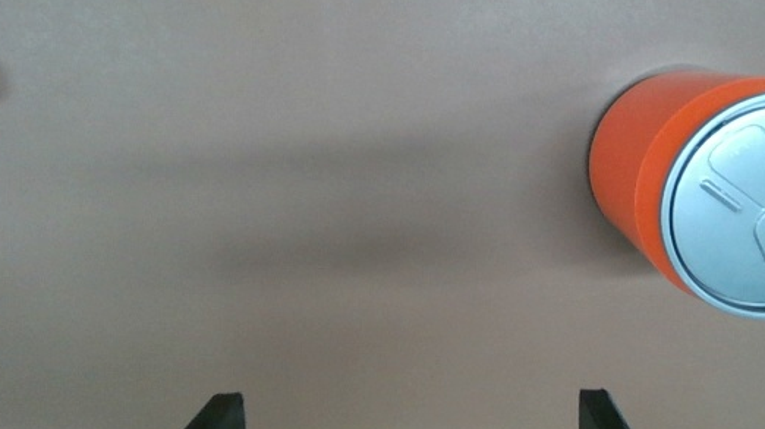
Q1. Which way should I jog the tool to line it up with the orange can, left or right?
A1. right

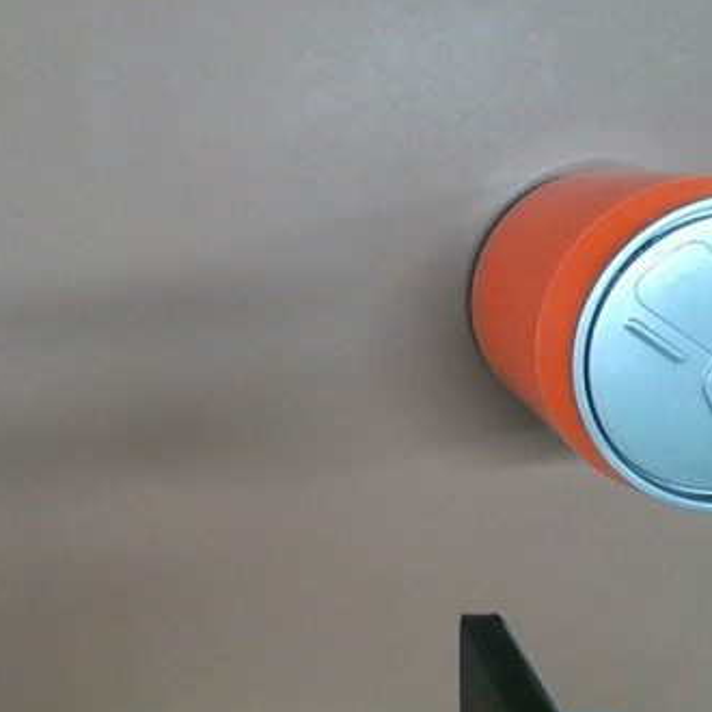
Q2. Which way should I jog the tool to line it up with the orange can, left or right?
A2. right

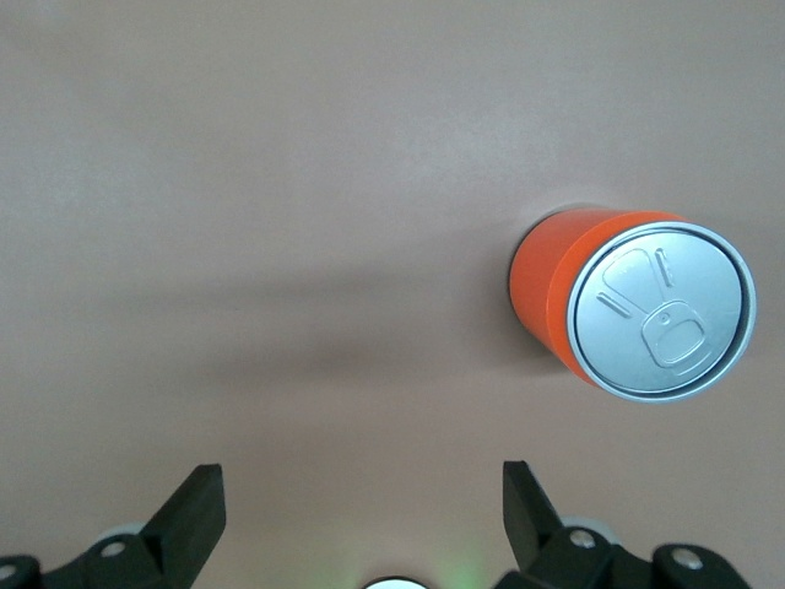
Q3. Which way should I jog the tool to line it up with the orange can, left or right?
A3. right

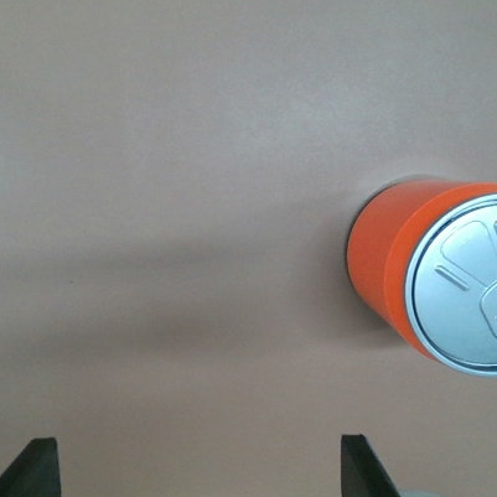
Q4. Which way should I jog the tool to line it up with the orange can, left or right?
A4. right

